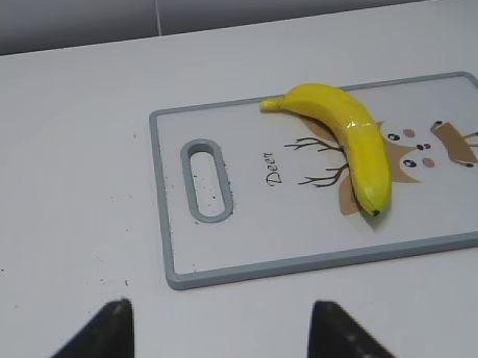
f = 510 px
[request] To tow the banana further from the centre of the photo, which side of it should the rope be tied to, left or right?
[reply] Right.
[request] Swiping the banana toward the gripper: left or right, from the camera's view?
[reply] Left.
